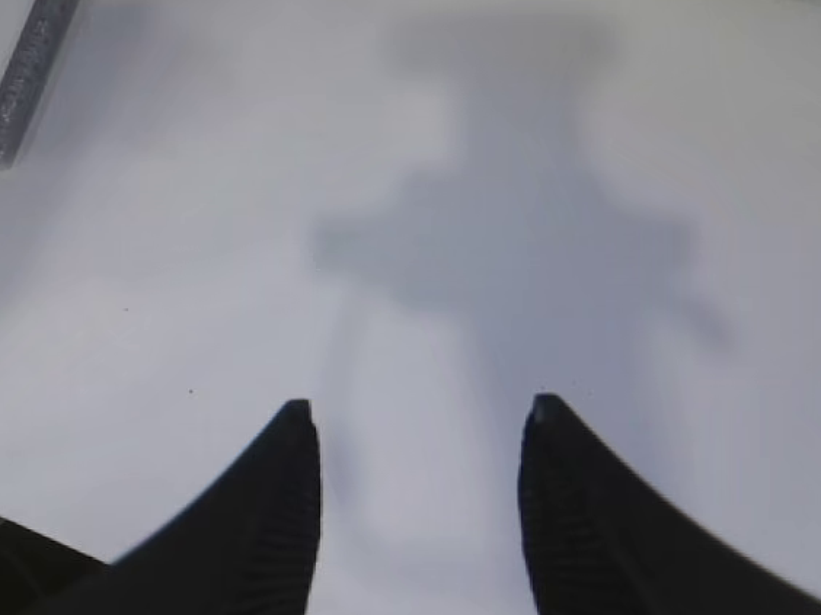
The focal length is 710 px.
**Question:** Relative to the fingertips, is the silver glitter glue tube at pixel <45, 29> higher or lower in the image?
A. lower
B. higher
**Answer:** B. higher

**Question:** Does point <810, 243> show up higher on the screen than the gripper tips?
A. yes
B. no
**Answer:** A. yes

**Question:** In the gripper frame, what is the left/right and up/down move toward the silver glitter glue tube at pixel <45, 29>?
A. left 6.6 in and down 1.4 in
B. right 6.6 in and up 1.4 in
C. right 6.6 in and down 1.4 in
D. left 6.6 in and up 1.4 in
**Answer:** D. left 6.6 in and up 1.4 in

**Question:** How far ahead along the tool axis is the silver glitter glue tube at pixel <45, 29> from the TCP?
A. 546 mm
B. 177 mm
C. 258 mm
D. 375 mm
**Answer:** C. 258 mm

